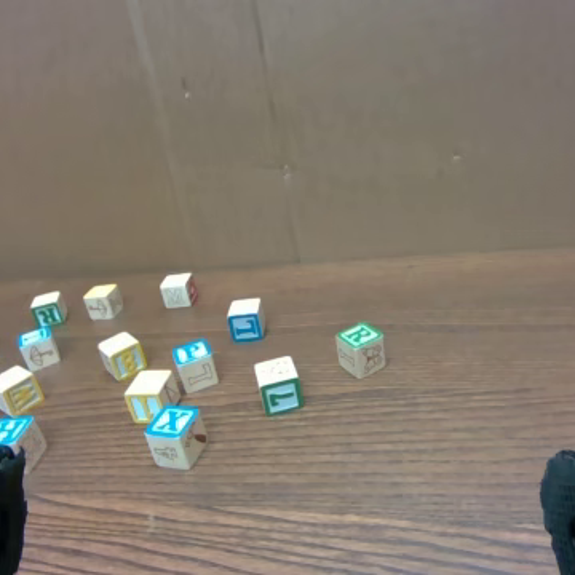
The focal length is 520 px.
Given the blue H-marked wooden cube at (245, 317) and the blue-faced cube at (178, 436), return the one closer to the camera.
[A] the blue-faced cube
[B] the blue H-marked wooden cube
[A] the blue-faced cube
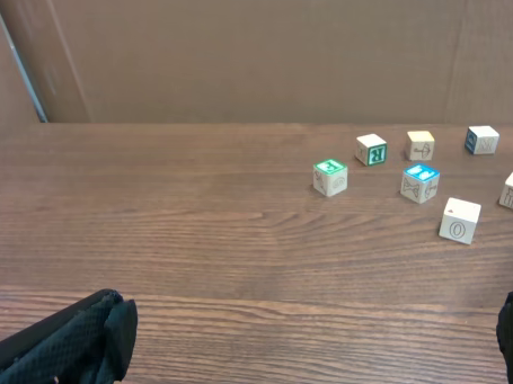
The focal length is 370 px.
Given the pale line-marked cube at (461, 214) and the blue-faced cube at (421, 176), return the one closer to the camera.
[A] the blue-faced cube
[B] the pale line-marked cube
[B] the pale line-marked cube
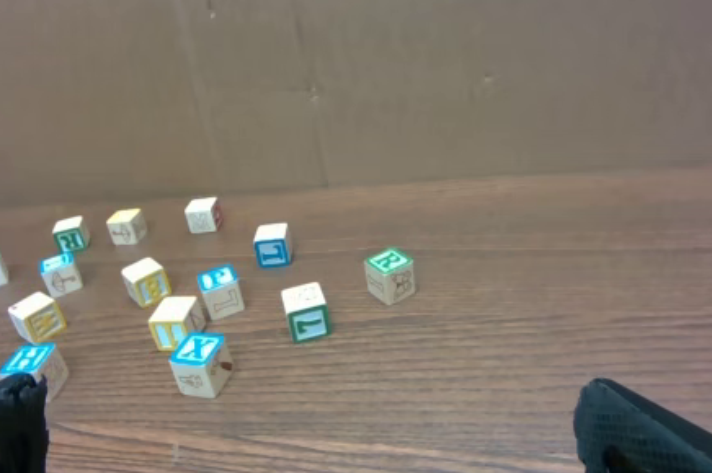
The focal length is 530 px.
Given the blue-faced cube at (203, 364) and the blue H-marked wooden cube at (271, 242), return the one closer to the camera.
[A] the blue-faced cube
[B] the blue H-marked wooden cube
[A] the blue-faced cube
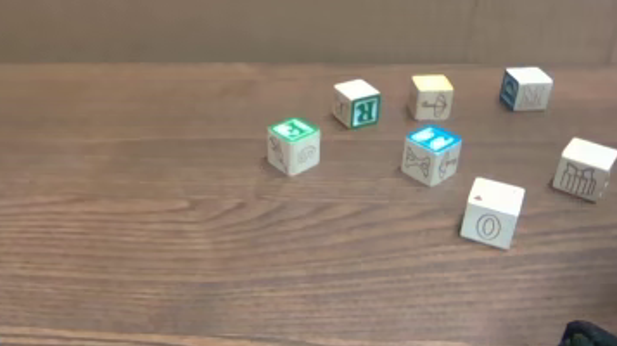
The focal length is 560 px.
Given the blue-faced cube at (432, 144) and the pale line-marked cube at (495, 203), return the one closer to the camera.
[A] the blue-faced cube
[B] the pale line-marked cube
[B] the pale line-marked cube
